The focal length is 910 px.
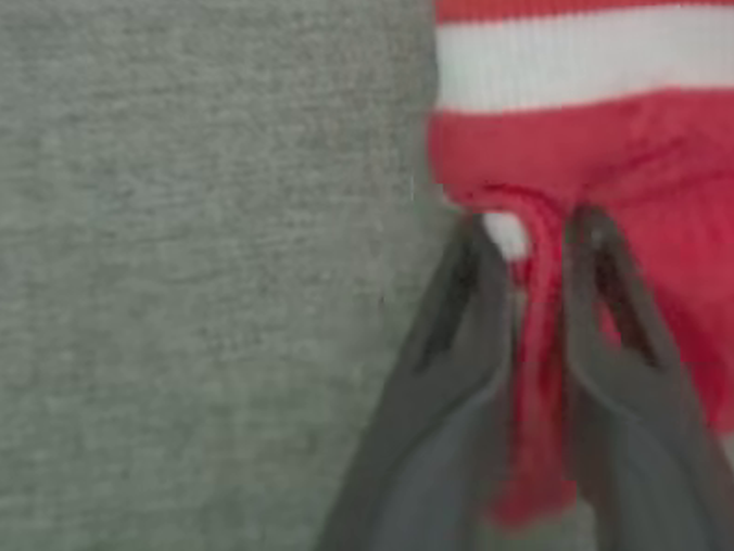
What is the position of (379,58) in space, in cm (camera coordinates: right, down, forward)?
(0.1, -2.6, 11.2)

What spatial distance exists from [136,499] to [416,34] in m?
0.061

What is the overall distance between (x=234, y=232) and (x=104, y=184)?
0.62 inches

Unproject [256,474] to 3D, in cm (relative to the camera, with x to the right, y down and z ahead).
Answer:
(-1.1, 2.1, 10.4)

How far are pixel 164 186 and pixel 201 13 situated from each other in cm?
2.2

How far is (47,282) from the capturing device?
4.30 inches

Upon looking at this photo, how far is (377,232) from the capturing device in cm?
10.7

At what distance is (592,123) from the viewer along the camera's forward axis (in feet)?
0.323

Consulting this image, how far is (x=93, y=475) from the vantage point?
0.106 metres

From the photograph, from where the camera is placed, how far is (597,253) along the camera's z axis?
0.306 ft

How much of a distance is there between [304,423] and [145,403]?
0.056ft

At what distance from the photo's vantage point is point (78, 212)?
0.110 metres

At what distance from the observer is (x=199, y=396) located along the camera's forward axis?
10.6 cm

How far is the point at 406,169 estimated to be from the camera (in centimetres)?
10.8

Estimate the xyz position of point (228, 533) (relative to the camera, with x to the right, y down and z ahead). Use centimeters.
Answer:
(-1.4, 2.7, 10.4)

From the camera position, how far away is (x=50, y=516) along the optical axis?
0.105 metres
